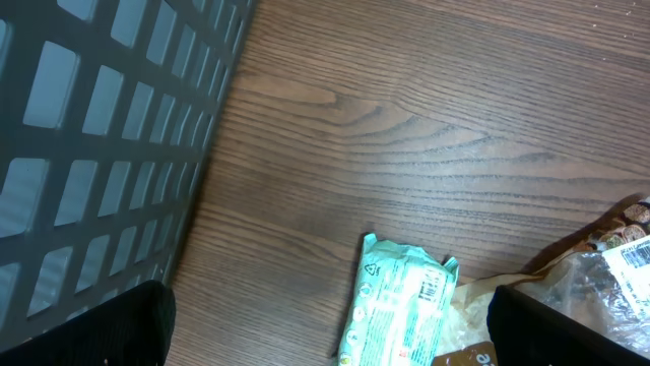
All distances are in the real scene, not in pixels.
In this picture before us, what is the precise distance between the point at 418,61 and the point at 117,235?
251 mm

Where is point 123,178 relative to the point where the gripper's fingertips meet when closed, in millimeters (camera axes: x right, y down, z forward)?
(-98, -36, 65)

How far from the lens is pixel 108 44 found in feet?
0.393

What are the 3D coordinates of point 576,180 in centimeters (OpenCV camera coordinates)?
(20.6, -0.3, 26.9)

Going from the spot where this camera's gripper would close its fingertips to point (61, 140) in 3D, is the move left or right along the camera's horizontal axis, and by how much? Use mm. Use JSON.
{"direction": "left", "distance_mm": 92}

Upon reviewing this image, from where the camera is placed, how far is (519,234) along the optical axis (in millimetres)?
273

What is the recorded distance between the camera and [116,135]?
0.144 metres

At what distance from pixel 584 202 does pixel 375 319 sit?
0.197 m

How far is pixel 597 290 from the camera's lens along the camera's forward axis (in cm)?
23.9

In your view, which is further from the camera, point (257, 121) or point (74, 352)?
point (257, 121)

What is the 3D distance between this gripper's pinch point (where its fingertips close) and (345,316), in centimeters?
20.9

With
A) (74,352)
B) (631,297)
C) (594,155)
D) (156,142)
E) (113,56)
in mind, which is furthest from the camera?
(594,155)

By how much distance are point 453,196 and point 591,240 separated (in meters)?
0.106

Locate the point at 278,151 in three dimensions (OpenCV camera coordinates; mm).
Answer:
(-41, -27, 287)

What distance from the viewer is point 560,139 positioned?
0.882 ft

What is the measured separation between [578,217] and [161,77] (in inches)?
12.55

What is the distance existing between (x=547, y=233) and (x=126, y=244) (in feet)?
1.015

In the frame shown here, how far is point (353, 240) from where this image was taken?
0.284m

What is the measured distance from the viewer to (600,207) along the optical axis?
0.268m

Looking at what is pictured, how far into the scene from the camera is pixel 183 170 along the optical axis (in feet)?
0.775

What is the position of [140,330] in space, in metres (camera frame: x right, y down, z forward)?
(-0.047, 0.037, 0.083)

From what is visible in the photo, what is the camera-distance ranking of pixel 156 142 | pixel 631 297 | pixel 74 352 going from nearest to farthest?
pixel 74 352
pixel 156 142
pixel 631 297

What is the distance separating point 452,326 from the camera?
0.263 metres

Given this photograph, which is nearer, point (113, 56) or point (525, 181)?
point (113, 56)

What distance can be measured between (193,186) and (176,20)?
5.75 inches

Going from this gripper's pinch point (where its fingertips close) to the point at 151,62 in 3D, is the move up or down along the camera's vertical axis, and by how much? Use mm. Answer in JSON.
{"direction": "up", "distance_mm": 89}
